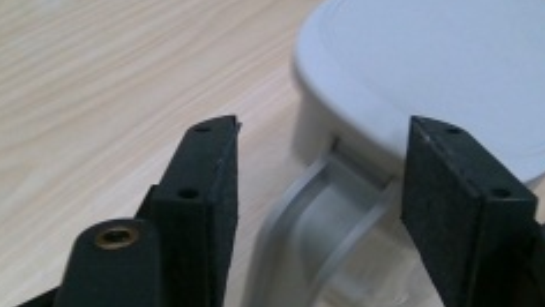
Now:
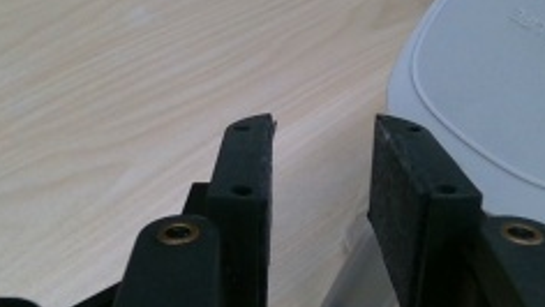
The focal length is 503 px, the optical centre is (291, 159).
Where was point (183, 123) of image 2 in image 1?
[96, 115]
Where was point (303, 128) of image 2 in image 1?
[232, 111]
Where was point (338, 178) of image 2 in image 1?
[271, 165]
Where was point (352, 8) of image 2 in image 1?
out of view
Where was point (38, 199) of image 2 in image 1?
out of view
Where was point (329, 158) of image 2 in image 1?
[260, 143]
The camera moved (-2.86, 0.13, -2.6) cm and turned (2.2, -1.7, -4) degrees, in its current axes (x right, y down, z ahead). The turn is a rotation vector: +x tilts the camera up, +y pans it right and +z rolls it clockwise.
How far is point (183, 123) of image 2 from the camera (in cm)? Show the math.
Match in image 1: (96, 115)
Lens distortion: small
Without the rotation = (96, 115) rotated by (-2.2, 1.7, 4) degrees = (116, 122)
Parallax in x = 116 - 183 = -67 px
Pixels from centre = 116 - 291 = -175 px
Depth = (focal length * move right - pixels from centre * move ahead) / parallax = (503 * (-2.86) - (-175) * (-2.6)) / (-67) = (-1438.58 - 455) / (-67) = -1893.58 / (-67) = 28.3 cm
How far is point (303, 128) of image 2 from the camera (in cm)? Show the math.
Match in image 1: (232, 111)
Lens distortion: small
Without the rotation = (232, 111) rotated by (-2.2, 1.7, 4) degrees = (250, 127)
Parallax in x = 250 - 303 = -53 px
Pixels from centre = 250 - 291 = -41 px
Depth = (focal length * move right - pixels from centre * move ahead) / parallax = (503 * (-2.86) - (-41) * (-2.6)) / (-53) = (-1438.58 - 106.6) / (-53) = -1545.18 / (-53) = 29.2 cm
